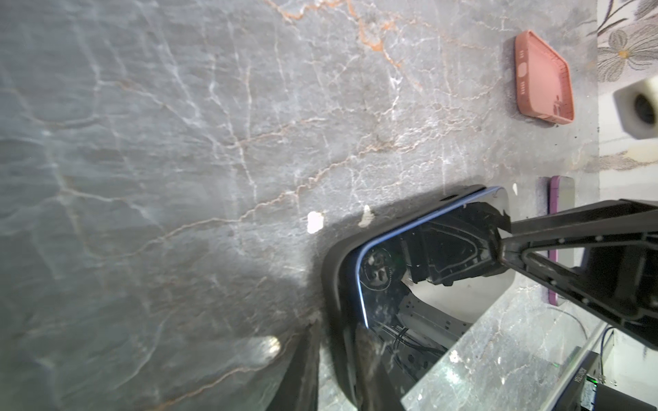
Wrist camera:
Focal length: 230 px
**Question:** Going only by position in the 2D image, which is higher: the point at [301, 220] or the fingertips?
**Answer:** The point at [301, 220].

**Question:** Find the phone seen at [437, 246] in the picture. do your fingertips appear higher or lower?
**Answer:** Lower.

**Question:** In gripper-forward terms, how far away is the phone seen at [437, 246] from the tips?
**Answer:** About 1.6 inches.

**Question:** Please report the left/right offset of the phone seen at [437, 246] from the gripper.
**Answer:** Right by 2.2 inches.

